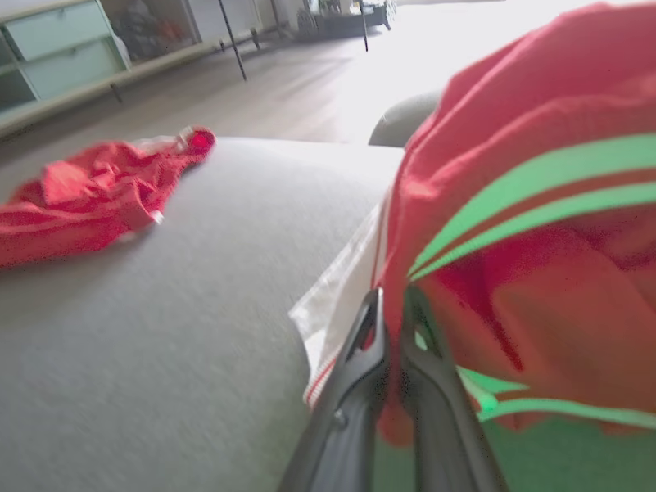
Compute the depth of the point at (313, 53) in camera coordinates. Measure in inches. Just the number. 97.4
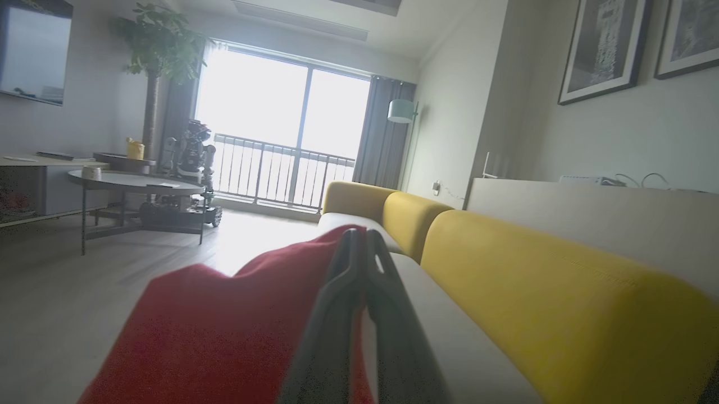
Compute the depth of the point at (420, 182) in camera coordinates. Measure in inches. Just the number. 107.5
